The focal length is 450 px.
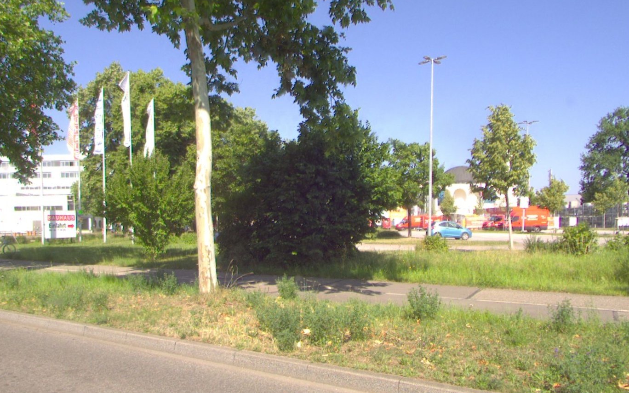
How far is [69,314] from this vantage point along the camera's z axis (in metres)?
7.47

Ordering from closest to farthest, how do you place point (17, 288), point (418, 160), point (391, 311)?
1. point (391, 311)
2. point (17, 288)
3. point (418, 160)

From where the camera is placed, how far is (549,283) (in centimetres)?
1101

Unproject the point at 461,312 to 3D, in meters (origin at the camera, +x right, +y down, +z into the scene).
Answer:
(2.49, 1.89, 7.70)

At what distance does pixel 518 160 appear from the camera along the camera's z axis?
19273 millimetres

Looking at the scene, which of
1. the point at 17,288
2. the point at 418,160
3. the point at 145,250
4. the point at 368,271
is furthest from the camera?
the point at 418,160

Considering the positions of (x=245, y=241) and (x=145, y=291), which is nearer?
(x=145, y=291)

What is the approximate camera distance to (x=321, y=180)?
47.0ft

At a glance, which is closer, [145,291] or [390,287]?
[145,291]

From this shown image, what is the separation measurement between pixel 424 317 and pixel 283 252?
9.19 meters

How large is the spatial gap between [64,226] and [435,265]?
29810mm

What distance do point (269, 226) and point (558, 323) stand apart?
9985 mm

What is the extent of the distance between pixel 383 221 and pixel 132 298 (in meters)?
10.1

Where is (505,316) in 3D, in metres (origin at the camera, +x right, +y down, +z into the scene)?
(3.01, 1.84, 7.24)

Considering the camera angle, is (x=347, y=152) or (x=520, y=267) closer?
(x=520, y=267)

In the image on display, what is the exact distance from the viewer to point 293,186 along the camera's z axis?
14.2m

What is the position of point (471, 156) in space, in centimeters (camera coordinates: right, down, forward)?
(690, -167, 2068)

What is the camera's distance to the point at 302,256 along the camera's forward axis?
1517cm

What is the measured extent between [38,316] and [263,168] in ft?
30.1

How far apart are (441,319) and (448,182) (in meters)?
28.7

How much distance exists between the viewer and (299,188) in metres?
14.9

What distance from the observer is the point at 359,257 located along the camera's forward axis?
53.8 feet

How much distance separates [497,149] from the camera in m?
19.3
